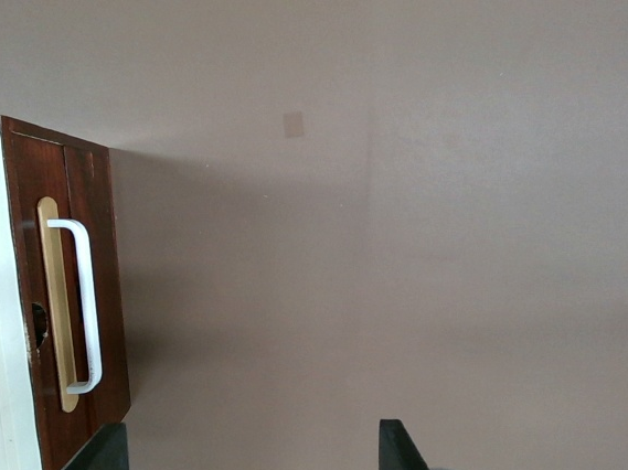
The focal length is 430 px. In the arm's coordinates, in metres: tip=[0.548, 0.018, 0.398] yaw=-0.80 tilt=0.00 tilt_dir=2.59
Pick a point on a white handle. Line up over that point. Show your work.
White handle: pixel (72, 225)
Going straight down, the gripper lands at: (272, 260)
Error right in the picture ≈ -0.178 m
Error up in the picture ≈ 0.058 m
Picture right, in the arm's axes = (cos(yaw), sin(yaw)) = (cos(-0.80), sin(-0.80)) = (0.697, -0.717)
Picture up, in the arm's axes = (-sin(yaw), cos(yaw)) = (0.717, 0.697)
Move = error right * picture right + error up * picture up = -0.178 * (0.697, -0.717) + 0.058 * (0.717, 0.697) = (-0.082, 0.168) m
Target = tip + move = (0.548, 0.018) + (-0.082, 0.168) = (0.466, 0.186) m
Length of the move = sqrt((-0.082)^2 + 0.168^2) = 0.187 m
Lined up before the move (within 0.02 m)? 0.187 >= 0.02, so no
